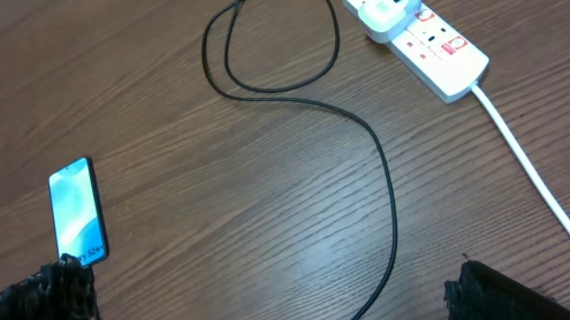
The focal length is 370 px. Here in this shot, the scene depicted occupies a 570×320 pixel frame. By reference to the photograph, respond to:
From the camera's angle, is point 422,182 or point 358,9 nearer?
point 422,182

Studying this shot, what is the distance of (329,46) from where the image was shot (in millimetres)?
496

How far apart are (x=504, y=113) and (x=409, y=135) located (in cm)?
10.3

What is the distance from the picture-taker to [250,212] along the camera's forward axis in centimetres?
46.3

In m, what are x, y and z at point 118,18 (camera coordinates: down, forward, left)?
(-0.244, 0.626, 0.289)

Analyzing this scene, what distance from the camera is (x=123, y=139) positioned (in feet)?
1.804

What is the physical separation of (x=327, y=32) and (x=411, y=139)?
0.617 ft

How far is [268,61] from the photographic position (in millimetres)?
517

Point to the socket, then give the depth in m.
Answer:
(418, 31), 0.440 m

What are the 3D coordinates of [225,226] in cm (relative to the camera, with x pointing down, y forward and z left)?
(8.2, 46.8, 7.5)

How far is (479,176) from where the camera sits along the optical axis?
40.2 cm

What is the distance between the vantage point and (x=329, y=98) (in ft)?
1.557

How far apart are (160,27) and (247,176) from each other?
305 mm

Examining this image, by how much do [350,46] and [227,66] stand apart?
176mm

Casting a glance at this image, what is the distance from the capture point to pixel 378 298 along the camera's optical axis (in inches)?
15.65

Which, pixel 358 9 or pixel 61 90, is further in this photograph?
pixel 61 90

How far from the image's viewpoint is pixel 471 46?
42.1 centimetres

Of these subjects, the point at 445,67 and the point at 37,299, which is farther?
the point at 445,67
